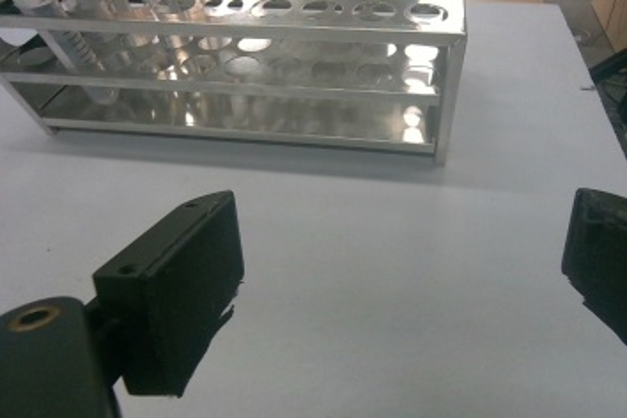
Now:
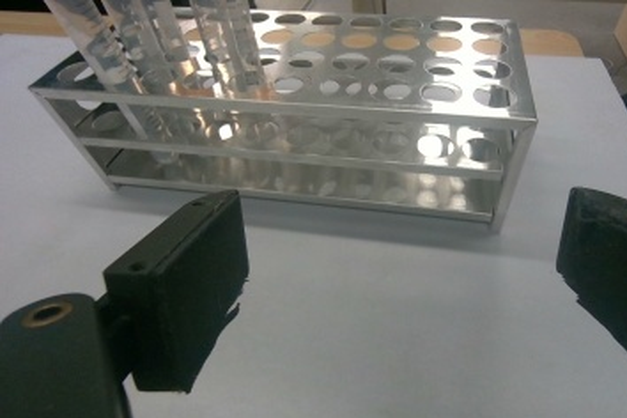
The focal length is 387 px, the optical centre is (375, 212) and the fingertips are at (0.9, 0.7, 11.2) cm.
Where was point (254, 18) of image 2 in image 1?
out of view
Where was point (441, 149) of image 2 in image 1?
[381, 74]
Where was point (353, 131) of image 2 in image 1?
[293, 57]
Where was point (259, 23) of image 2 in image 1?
out of view
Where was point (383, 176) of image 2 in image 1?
[328, 108]
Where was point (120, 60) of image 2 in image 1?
out of view
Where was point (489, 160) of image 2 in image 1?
[429, 85]
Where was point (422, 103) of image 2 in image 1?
[357, 21]
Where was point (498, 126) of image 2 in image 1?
[432, 44]
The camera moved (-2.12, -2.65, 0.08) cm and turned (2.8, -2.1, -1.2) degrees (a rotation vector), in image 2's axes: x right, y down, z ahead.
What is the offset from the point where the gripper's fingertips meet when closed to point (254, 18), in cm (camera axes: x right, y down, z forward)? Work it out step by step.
In image 1: out of view, so can't triangulate
Depth by eye: about 23.4 cm
Right of the camera: about -7.4 cm
Down from the camera: about -11.9 cm
From the fingertips = (right, down, depth) - fingertips = (-7.4, -11.9, 23.4) - (0.9, 0.7, 11.2) = (-8.3, -12.6, 12.2) cm
If I closed now, would that point be between the fingertips? no
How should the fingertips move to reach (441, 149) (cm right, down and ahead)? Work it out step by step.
In image 1: (381, 74)
Lens distortion: small
Without the rotation = (381, 74) rotated by (-2.8, 2.1, 1.2) degrees = (398, 95)
Parallax in y = 95 - 149 = -54 px
Pixels from centre = 95 - 212 = -117 px
Depth = (focal length * move down - pixels from centre * move ahead) / parallax = (387 * (-2.65) - (-117) * 0.08) / (-54) = (-1025.55 - (-9.36)) / (-54) = -1016.19 / (-54) = 18.8 cm
Right of the camera = (x - centre x) * depth / focal length = (441 - 375) * 18.8 / 387 = 3.2 cm
Down from the camera = (y - centre y) * depth / focal length = (149 - 212) * 18.8 / 387 = -3.1 cm
From the fingertips = (right, down, depth) - fingertips = (3.2, -3.1, 18.8) - (0.9, 0.7, 11.2) = (2.3, -3.8, 7.6) cm
If I closed now, would that point be between the fingertips? no
